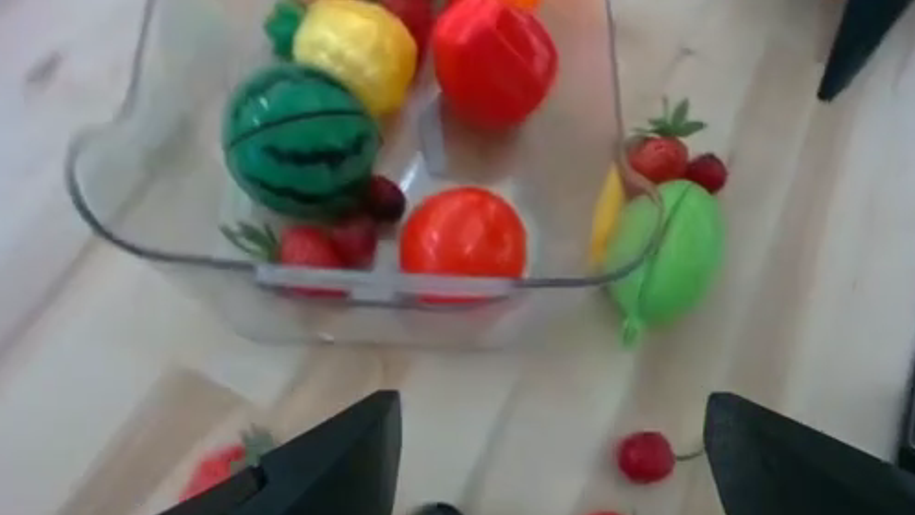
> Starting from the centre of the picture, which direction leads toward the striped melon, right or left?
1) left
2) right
1) left
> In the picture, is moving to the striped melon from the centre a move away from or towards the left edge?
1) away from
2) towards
2) towards
